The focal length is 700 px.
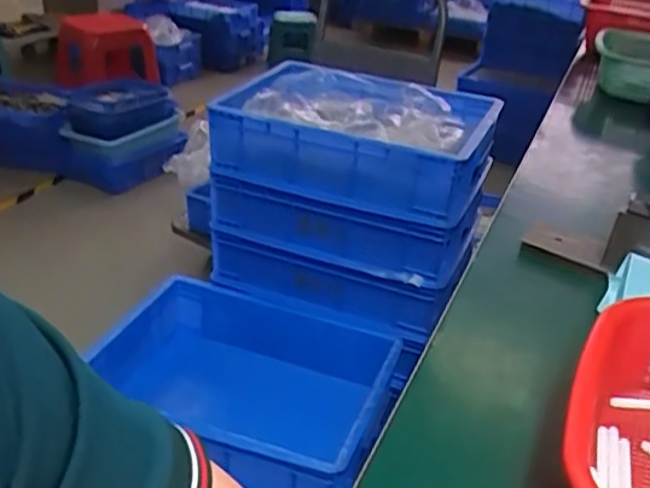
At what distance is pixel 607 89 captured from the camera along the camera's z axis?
1111 millimetres

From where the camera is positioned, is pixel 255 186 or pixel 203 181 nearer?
pixel 255 186

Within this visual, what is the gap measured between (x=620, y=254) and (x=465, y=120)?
625 millimetres

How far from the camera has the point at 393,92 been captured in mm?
1170

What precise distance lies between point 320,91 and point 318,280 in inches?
13.63

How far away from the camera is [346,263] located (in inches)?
42.16

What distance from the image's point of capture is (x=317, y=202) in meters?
1.044

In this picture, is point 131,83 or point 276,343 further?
point 131,83

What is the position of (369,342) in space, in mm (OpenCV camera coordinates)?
(70, 157, 1110)

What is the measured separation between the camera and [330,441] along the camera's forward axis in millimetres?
1147

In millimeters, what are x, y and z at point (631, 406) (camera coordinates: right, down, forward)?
(208, 110, 472)

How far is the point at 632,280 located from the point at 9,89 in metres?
2.402

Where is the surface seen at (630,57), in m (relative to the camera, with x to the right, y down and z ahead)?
(0.421, -0.258, 0.959)

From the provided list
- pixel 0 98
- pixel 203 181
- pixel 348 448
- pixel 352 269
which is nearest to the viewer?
pixel 348 448

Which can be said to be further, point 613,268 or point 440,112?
point 440,112

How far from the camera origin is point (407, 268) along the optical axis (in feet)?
3.410

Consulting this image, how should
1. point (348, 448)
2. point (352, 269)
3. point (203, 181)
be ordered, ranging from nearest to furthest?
point (348, 448), point (352, 269), point (203, 181)

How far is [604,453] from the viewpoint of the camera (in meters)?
0.441

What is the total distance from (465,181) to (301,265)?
0.312 meters

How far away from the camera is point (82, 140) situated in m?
2.299

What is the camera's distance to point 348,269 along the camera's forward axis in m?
1.076

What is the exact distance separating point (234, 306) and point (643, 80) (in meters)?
0.721

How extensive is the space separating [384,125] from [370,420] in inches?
17.79
